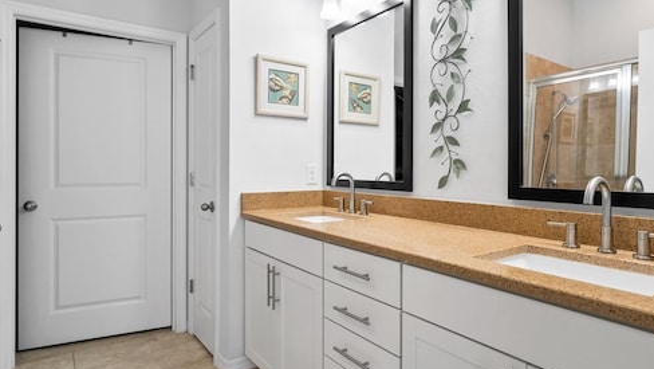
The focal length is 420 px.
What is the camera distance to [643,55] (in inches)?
45.7

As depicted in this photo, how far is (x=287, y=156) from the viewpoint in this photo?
248cm

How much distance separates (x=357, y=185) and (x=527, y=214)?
3.47 ft

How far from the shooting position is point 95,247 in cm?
281

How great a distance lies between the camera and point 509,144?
1.54 metres

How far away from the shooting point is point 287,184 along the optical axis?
249cm

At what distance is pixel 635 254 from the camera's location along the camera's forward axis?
1.13m

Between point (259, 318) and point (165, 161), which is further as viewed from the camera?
point (165, 161)

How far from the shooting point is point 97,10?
2686 mm

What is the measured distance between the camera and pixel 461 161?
1762mm

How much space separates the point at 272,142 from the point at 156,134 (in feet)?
3.16

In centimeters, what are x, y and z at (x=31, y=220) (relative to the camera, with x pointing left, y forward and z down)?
(173, 266, 21)

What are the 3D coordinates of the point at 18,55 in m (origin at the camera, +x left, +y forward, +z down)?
(1.77, 2.60, -0.75)

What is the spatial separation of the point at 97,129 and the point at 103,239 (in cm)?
69

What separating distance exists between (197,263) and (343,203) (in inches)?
41.8

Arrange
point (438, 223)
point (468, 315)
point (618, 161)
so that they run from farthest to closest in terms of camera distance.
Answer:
point (438, 223)
point (618, 161)
point (468, 315)

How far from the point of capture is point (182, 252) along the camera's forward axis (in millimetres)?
2930

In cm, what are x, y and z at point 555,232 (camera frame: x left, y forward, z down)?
(-79, 139, 17)

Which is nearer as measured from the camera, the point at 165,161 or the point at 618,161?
the point at 618,161

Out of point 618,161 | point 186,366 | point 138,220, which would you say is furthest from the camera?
point 138,220

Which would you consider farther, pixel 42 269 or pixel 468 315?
pixel 42 269

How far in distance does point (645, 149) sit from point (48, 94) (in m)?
3.02

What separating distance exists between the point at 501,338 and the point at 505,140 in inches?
34.6
